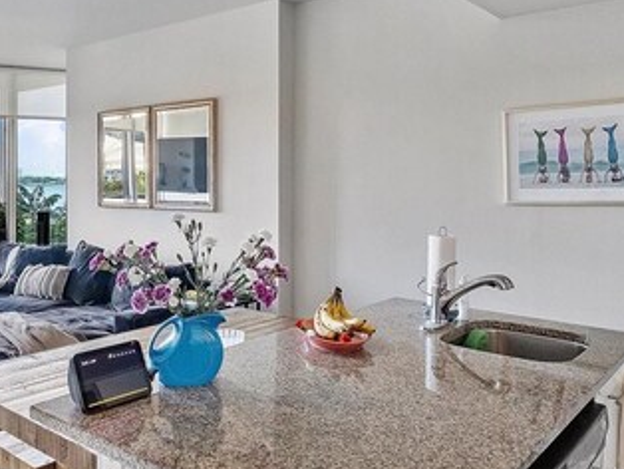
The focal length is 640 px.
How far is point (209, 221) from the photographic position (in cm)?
453

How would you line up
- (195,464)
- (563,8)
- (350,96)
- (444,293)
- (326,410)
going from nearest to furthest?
(195,464), (326,410), (444,293), (563,8), (350,96)

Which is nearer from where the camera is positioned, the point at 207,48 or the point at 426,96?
the point at 426,96

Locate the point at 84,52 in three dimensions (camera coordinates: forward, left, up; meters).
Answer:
(5.35, 2.00, 1.60)

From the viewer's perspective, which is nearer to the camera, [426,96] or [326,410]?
[326,410]

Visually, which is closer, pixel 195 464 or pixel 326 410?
pixel 195 464

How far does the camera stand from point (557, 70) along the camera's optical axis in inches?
133

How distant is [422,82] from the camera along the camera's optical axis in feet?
12.4

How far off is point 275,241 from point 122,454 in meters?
3.03

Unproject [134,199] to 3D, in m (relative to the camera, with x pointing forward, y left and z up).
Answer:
(4.98, 1.43, 0.27)

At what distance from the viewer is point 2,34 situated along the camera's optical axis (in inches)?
193

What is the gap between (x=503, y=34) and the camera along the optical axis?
11.5 feet

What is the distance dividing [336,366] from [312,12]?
2.97 metres

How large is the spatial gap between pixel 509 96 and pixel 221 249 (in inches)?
82.2

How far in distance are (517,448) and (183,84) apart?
12.8ft

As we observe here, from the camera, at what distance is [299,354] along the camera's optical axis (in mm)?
1910

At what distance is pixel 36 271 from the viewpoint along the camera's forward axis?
477 centimetres

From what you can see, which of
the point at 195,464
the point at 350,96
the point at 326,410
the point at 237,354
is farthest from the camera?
the point at 350,96

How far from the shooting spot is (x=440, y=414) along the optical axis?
1470 mm

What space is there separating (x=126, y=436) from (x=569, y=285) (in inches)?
107

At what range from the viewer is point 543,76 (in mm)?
3426

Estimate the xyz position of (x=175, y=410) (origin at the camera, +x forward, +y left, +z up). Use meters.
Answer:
(1.40, 0.30, -0.38)

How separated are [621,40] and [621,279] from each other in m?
1.11
